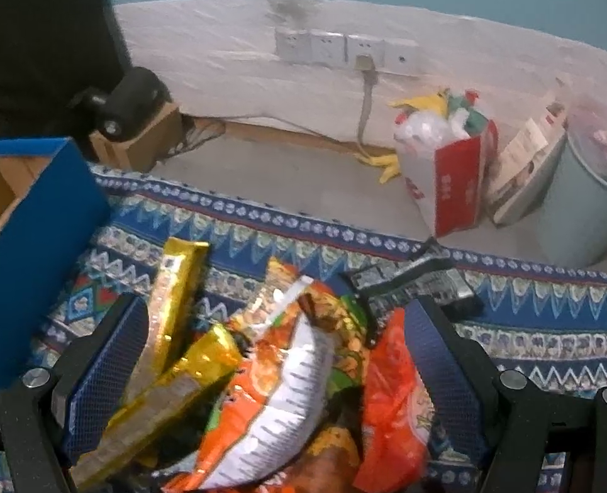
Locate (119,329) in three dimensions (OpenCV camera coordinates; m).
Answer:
(-0.047, 0.023, 0.092)

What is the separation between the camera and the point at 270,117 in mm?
1031

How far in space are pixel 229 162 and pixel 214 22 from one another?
0.381 metres

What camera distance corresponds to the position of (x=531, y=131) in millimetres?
702

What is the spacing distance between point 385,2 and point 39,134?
899 mm

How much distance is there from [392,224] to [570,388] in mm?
629

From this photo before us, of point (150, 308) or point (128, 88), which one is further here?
point (128, 88)

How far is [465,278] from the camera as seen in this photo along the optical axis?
32.1 centimetres

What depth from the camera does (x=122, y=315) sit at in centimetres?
9.6

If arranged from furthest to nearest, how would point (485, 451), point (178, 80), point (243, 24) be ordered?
point (178, 80) > point (243, 24) > point (485, 451)

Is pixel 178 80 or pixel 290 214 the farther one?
pixel 178 80

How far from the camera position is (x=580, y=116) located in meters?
0.574

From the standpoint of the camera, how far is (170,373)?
0.886 feet

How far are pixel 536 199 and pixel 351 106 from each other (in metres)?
0.506

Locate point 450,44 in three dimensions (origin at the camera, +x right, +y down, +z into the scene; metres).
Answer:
(0.316, -0.412, 0.693)

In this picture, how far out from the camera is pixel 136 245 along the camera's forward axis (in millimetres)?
398

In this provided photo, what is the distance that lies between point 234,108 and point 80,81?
0.456 m

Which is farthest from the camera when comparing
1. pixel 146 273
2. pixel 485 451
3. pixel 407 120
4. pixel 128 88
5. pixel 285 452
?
pixel 128 88

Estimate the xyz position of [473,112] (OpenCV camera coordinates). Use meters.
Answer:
(0.352, -0.264, 0.707)

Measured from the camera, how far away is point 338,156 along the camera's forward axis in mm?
1011

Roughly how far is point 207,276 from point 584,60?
0.818m

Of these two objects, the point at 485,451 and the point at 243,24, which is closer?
the point at 485,451

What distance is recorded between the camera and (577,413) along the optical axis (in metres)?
0.066
